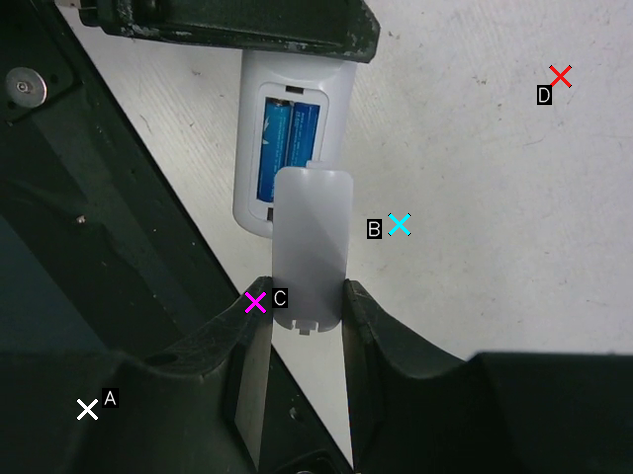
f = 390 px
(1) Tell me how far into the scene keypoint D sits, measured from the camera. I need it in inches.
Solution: approximately 12.4 inches
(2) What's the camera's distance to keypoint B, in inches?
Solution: approximately 13.6 inches
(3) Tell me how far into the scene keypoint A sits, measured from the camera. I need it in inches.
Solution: approximately 1.2 inches
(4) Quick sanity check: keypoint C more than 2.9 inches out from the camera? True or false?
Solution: true
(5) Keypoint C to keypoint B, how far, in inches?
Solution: approximately 10.0 inches
